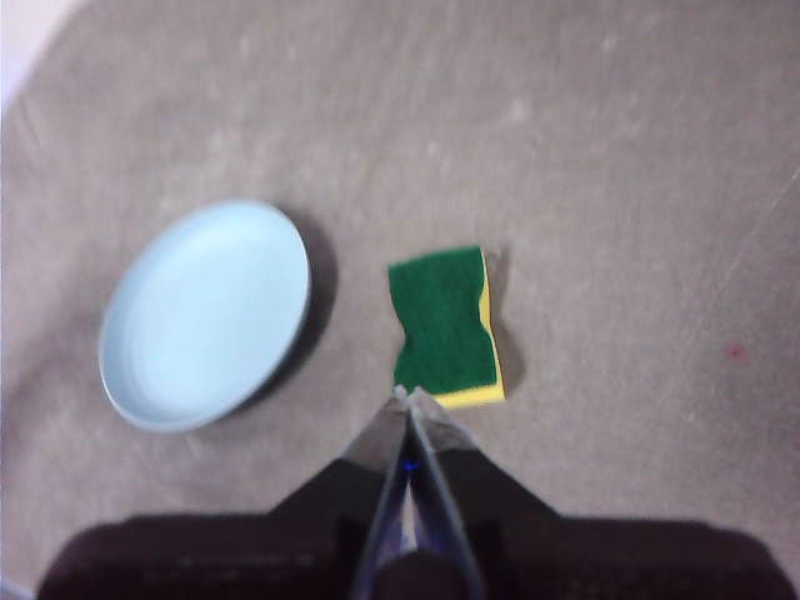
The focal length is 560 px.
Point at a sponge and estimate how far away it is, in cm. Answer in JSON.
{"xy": [440, 288], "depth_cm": 37.0}
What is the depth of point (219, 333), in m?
0.463
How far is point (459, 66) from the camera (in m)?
0.499
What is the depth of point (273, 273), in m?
0.465
